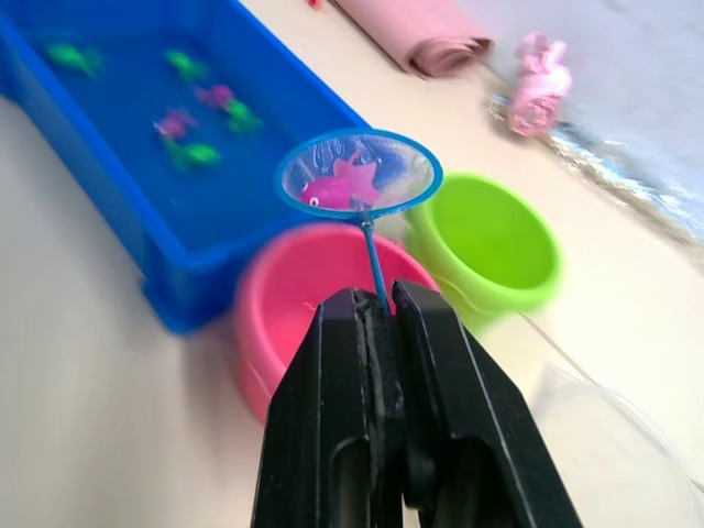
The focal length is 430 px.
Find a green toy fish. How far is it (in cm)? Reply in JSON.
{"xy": [243, 121], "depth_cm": 37.2}
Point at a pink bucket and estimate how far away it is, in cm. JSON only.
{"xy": [311, 253], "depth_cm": 24.7}
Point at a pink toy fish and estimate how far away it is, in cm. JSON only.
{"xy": [172, 127], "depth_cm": 33.7}
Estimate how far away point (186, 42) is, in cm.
40.6
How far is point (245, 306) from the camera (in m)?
0.212
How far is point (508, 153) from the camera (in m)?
0.553
